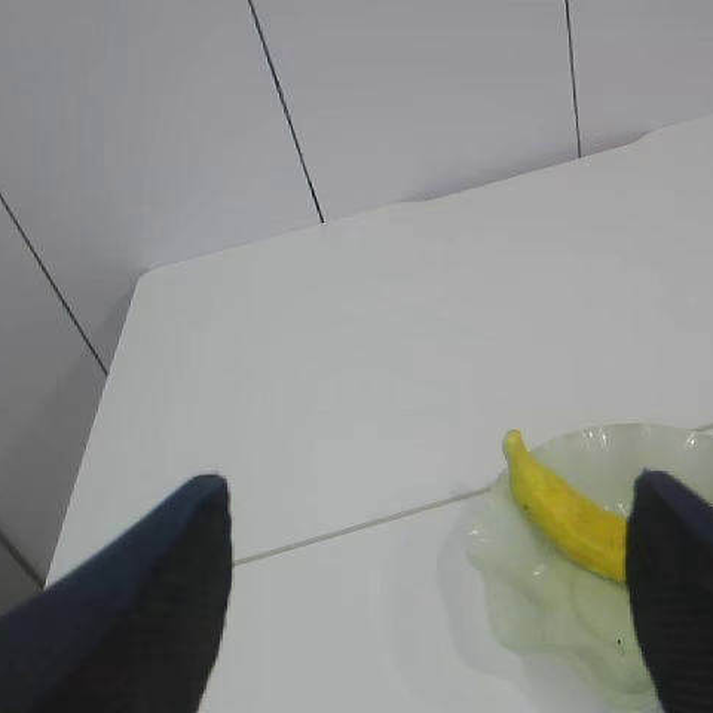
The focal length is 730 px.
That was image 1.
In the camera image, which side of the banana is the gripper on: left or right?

left

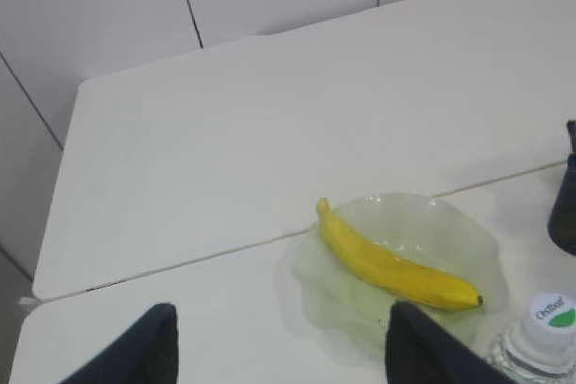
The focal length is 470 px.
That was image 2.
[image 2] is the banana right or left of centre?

right

